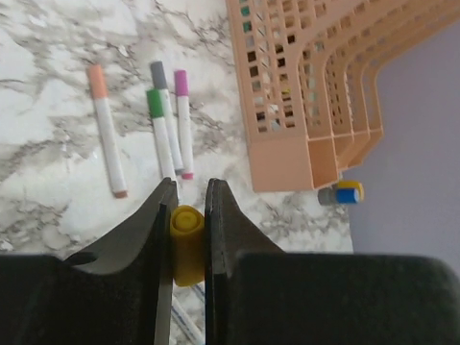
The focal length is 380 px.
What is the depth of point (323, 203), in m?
0.666
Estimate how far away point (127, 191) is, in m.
0.346
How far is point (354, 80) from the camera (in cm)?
64.5
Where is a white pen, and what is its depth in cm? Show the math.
Location: (157, 73)
Endpoints: (155, 61), (180, 173)
Size in the image = sqrt((180 - 155)^2 + (173 - 61)^2) = 115 px
Physical size: about 12.1 cm
Distance = focal length * physical size / size in the image = 380 * 12.1 / 115 = 40.0 cm
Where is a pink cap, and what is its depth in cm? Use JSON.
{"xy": [181, 89], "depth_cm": 42.1}
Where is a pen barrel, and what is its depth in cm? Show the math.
Location: (103, 106)
Endpoints: (101, 98), (120, 195)
Size in the image = sqrt((120 - 101)^2 + (195 - 98)^2) = 99 px
Physical size: about 8.9 cm
Distance = focal length * physical size / size in the image = 380 * 8.9 / 99 = 34.2 cm
